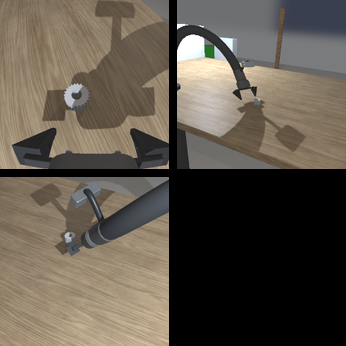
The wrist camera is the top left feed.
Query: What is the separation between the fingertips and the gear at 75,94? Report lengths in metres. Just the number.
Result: 0.052
